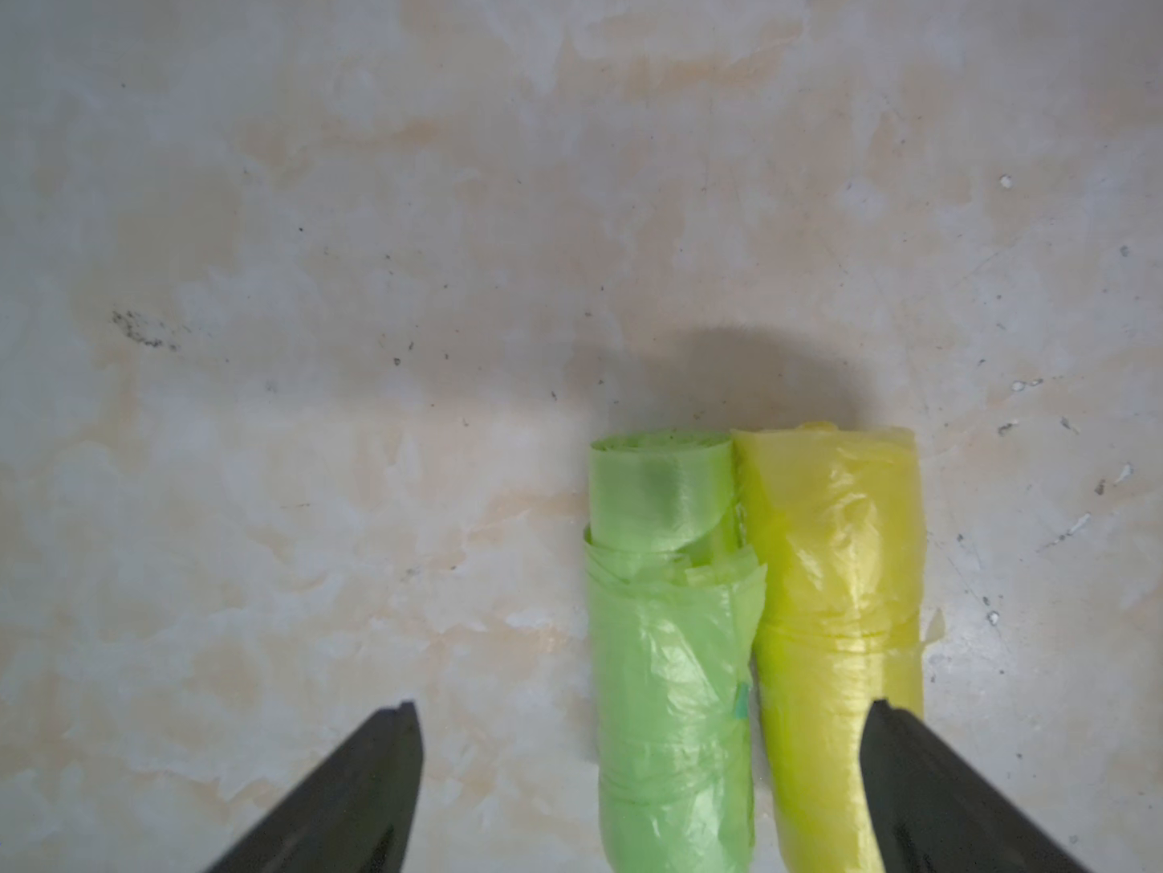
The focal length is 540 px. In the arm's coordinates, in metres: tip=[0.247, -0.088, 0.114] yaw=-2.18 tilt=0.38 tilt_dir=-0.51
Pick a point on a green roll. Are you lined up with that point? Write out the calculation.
Green roll: at (678, 583)
Spot straight below the gripper: (633, 589)
Gap right in the picture ≈ 0.012 m
Gap up in the picture ≈ 0.004 m
Picture right, in the arm's axes = (cos(yaw), sin(yaw)) = (cos(-2.18), sin(-2.18)) = (-0.572, -0.820)
Picture up, in the arm's axes = (-sin(yaw), cos(yaw)) = (0.820, -0.572)
Move = gap right * picture right + gap up * picture up = 0.012 * (-0.572, -0.820) + 0.004 * (0.820, -0.572) = (-0.004, -0.012) m
Target = tip + move = (0.247, -0.088) + (-0.004, -0.012) = (0.243, -0.100) m
Length of the move = sqrt((-0.004)^2 + (-0.012)^2) = 0.013 m
Lined up (within 0.02 m)? 0.013 < 0.02, so yes
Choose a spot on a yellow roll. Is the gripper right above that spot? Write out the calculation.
Yellow roll: at (827, 486)
Spot straight below the gripper: (633, 589)
Gap right in the picture ≈ 0.052 m
Gap up in the picture ≈ 0.028 m
Picture right, in the arm's axes = (cos(yaw), sin(yaw)) = (cos(-2.18), sin(-2.18)) = (-0.572, -0.820)
Picture up, in the arm's axes = (-sin(yaw), cos(yaw)) = (0.820, -0.572)
Move = gap right * picture right + gap up * picture up = 0.052 * (-0.572, -0.820) + 0.028 * (0.820, -0.572) = (-0.007, -0.059) m
Target = tip + move = (0.247, -0.088) + (-0.007, -0.059) = (0.240, -0.147) m
Length of the move = sqrt((-0.007)^2 + (-0.059)^2) = 0.059 m
Lined up (within 0.02 m)? 0.059 >= 0.02, so no
